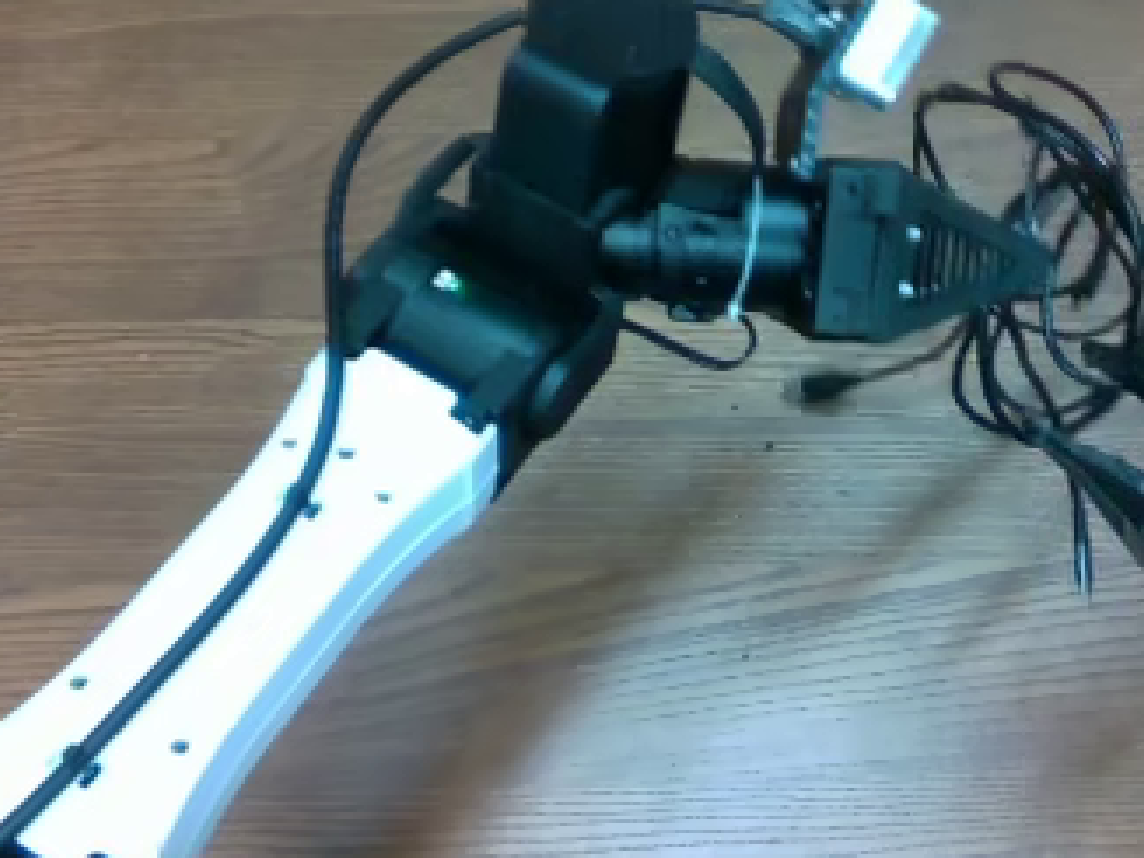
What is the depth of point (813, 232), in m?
0.573
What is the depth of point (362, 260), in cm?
54.3
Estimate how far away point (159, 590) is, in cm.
45.3
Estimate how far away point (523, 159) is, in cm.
52.2
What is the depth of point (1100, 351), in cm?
65.8
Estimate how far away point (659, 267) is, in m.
0.575
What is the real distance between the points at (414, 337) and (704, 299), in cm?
12.3
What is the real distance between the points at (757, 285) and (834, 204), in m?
0.046
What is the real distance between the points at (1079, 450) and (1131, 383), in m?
0.046
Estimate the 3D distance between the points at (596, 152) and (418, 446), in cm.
10.9
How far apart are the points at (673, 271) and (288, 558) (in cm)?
18.2
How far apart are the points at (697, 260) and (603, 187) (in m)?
0.055
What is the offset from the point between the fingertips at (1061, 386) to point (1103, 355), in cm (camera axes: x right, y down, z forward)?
1.4, -1.3, -1.2
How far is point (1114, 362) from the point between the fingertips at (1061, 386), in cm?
2.6
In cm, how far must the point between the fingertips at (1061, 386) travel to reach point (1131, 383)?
2.9
